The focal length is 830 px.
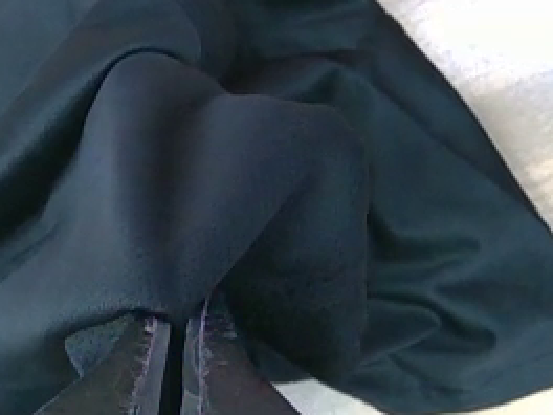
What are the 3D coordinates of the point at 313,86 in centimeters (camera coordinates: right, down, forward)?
(1.2, -4.0, 27.9)

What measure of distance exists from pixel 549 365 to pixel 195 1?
0.18 metres

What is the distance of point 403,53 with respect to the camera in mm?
308

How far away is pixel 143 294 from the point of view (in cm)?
12.9

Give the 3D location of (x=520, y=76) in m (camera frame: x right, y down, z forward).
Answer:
(0.090, -0.049, 0.315)

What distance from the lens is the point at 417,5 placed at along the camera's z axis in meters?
0.32

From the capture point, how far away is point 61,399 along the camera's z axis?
9.3 centimetres

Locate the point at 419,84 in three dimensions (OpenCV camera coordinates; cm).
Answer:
(5.1, -4.4, 30.5)

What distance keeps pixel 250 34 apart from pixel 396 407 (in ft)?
0.49

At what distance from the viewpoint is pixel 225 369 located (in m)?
0.10

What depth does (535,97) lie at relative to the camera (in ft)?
1.03

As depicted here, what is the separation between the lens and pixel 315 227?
6.94 inches

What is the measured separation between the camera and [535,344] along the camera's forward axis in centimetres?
30.1

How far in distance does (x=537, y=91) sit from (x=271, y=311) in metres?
0.18

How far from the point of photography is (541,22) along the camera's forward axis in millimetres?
311

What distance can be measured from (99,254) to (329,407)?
0.23m

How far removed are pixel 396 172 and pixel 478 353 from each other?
0.07 metres

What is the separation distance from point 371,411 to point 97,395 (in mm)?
264
